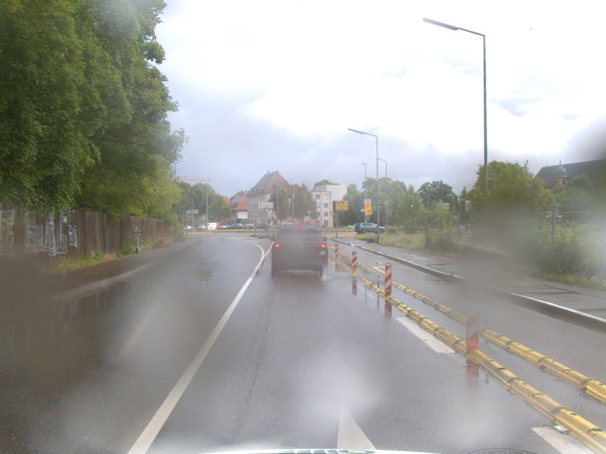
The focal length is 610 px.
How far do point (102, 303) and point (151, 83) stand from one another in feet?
36.7

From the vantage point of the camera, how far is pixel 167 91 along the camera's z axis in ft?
74.5

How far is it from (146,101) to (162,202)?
10.3 m

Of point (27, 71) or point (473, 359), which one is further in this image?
point (27, 71)

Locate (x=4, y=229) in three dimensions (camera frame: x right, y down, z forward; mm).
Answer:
(-8130, 62, 16529)

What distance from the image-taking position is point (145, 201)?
27.9m

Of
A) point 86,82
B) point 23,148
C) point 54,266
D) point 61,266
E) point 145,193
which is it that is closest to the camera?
point 23,148

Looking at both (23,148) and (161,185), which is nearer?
(23,148)

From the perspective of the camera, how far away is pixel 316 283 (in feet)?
59.8

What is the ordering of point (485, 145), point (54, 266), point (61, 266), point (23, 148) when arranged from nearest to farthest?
point (23, 148)
point (54, 266)
point (61, 266)
point (485, 145)

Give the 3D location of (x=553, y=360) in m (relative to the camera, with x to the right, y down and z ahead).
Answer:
(2.89, 1.47, 7.12)

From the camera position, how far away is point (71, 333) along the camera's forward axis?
2214 cm

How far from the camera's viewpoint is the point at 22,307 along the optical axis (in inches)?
465

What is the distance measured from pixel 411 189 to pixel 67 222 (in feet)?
189

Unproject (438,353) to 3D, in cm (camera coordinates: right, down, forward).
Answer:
(170, 151, 770)

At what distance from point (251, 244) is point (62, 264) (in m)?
7.26

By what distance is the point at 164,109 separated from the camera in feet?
74.1

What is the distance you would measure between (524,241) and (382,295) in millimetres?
9042

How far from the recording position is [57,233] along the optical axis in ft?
67.1

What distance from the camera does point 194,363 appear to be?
722cm

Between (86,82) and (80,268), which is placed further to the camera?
(80,268)

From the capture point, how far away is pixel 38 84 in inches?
416

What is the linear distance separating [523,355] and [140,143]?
68.1 ft
